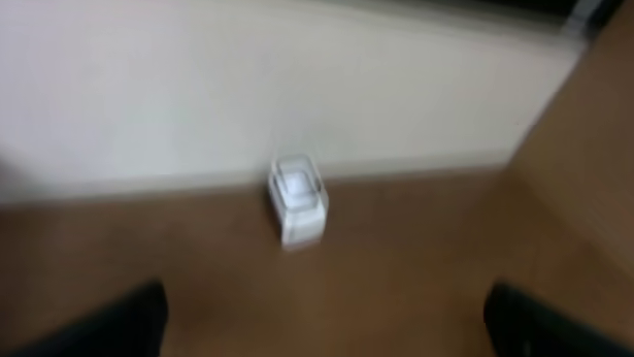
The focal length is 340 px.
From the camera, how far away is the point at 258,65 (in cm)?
53.6

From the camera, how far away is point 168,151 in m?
0.591

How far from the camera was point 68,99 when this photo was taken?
47.1cm

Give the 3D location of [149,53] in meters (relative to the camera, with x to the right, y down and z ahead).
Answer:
(-0.232, -0.174, 0.467)

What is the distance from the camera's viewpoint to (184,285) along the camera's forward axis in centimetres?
51.0

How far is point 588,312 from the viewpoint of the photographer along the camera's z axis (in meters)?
0.667

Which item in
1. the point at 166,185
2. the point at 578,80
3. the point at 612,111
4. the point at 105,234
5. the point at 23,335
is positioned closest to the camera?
the point at 23,335

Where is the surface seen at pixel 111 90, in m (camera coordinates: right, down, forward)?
(-0.295, -0.127, 0.483)

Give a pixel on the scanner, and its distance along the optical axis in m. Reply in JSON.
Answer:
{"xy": [298, 202], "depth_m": 0.602}

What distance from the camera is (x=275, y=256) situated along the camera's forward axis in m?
0.588

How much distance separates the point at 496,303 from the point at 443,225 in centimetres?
71.6

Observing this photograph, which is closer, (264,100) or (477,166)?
(264,100)

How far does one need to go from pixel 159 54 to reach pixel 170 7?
66 mm

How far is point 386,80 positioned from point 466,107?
276 millimetres

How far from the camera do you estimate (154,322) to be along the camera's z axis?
91 millimetres

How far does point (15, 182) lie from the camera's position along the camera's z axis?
0.530 metres

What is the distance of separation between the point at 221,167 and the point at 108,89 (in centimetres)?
23.6
